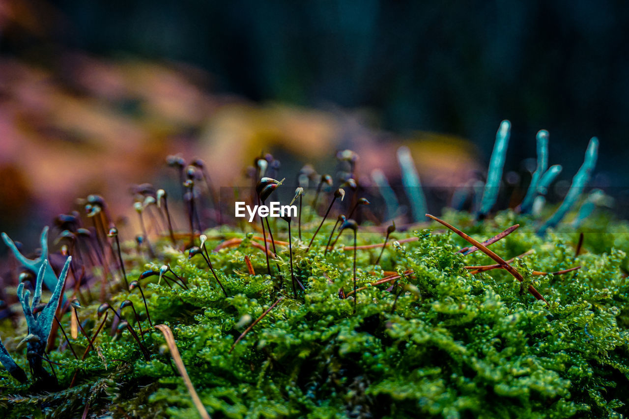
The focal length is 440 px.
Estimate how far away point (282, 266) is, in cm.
9.6
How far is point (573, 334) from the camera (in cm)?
8.6
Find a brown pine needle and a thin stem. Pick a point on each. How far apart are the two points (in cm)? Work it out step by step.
Brown pine needle: at (491, 255), depth ≈ 9.8 cm
Thin stem: at (355, 273), depth ≈ 8.0 cm
Offset across the image ≈ 3.2 cm
Depth offset = 9.8 − 8.0 = 1.8 cm
Distance = √(offset across the image² + depth offset²) = √(3.2² + 1.8²) = 3.7 cm
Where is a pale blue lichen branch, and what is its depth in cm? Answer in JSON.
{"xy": [495, 167], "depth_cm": 13.5}
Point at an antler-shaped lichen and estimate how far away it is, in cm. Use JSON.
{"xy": [40, 318], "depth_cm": 8.4}
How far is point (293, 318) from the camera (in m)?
0.081
